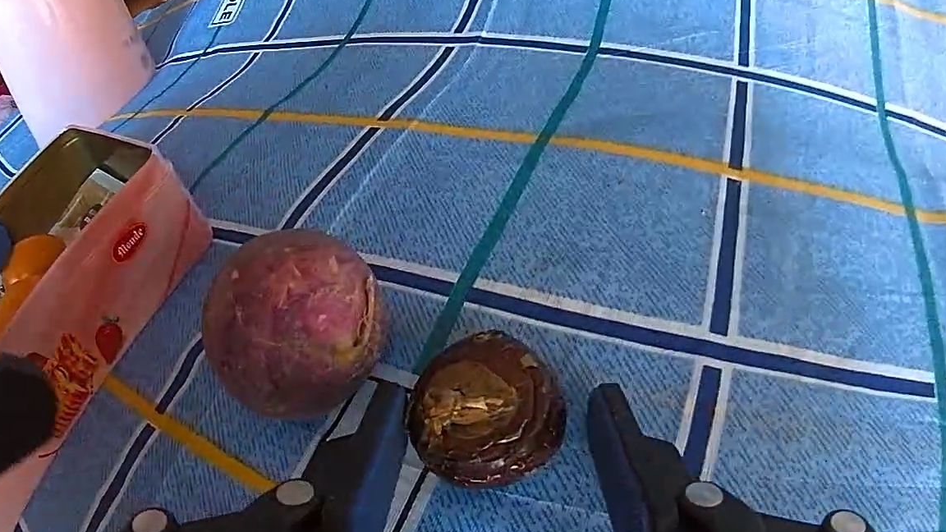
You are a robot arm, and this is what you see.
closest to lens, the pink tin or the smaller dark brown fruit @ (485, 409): The smaller dark brown fruit.
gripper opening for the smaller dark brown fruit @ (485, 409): 4 centimeters.
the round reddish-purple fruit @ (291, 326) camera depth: 11 centimeters.
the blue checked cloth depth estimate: 17 centimeters.
